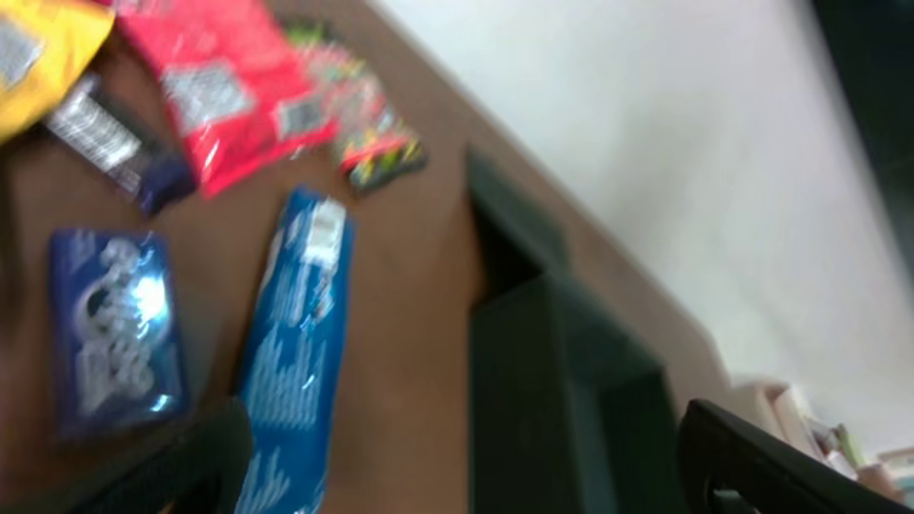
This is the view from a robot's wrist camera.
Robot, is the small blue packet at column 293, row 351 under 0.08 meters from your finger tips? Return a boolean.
false
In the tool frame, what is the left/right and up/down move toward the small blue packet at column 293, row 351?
left 0.074 meters, down 0.056 meters
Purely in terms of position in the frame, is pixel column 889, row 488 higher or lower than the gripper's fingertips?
lower
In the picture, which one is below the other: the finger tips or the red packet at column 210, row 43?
the finger tips
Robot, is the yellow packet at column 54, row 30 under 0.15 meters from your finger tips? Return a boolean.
false
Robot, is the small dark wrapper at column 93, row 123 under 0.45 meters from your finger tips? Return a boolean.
true
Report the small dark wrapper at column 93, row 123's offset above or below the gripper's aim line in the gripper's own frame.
up 0.036 meters
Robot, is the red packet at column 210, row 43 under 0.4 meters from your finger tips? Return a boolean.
true
